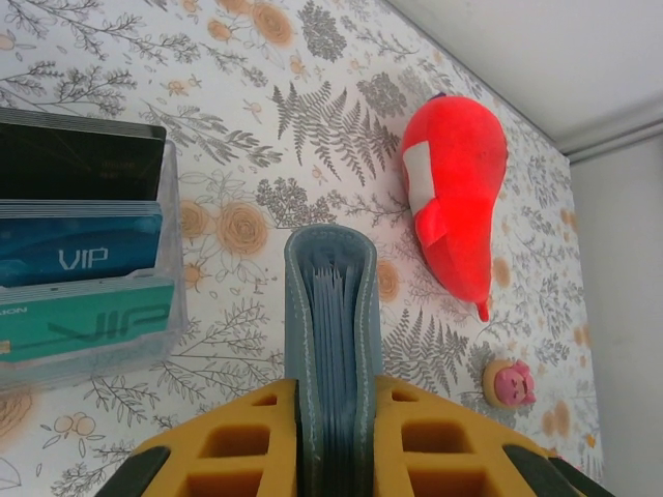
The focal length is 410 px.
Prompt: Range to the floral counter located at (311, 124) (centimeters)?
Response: approximately 36.4 centimetres

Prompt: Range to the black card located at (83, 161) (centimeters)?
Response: approximately 18.6 centimetres

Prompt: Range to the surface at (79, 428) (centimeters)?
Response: approximately 21.6 centimetres

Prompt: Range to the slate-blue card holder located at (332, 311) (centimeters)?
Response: approximately 10.2 centimetres

